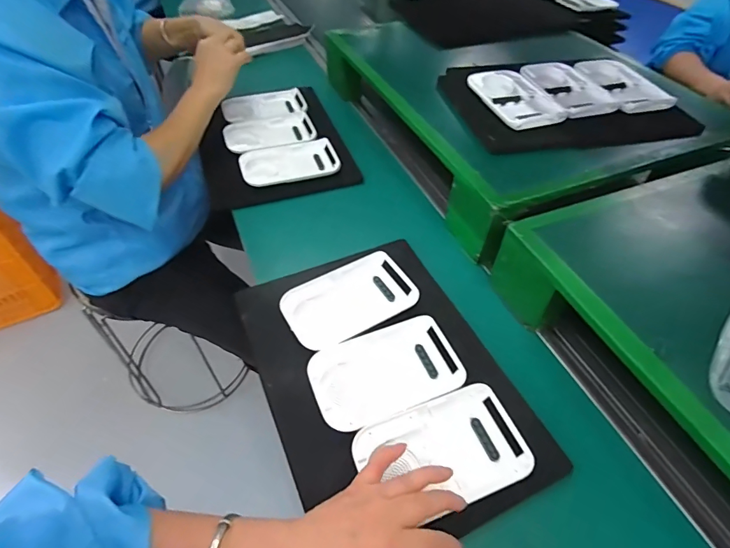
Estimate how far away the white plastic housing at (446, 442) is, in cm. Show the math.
Opposite edges: (357, 470), (505, 409)
True size ≈ 15.4 cm
Size in pixels = √((505 − 357)² + (470 − 409)²) = 160 px
Focal length ≈ 420 px
Depth = focal length × true size ÷ size in pixels = 420 × 15.4 ÷ 160 = 40.4 cm
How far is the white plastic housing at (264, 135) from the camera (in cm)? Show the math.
Opposite edges: (224, 141), (313, 124)
True size ≈ 16.5 cm
Size in pixels = √((313 − 224)² + (141 − 124)²) = 91 px
Depth = focal length × true size ÷ size in pixels = 420 × 16.5 ÷ 91 = 76.2 cm
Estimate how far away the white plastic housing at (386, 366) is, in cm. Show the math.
Opposite edges: (316, 403), (455, 351)
True size ≈ 16.1 cm
Size in pixels = √((455 − 316)² + (403 − 351)²) = 148 px
Depth = focal length × true size ÷ size in pixels = 420 × 16.1 ÷ 148 = 45.7 cm
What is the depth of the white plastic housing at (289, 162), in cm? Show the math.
Opposite edges: (240, 172), (337, 155)
True size ≈ 16.6 cm
Size in pixels = √((337 − 240)² + (172 − 155)²) = 98 px
Depth = focal length × true size ÷ size in pixels = 420 × 16.6 ÷ 98 = 71.1 cm
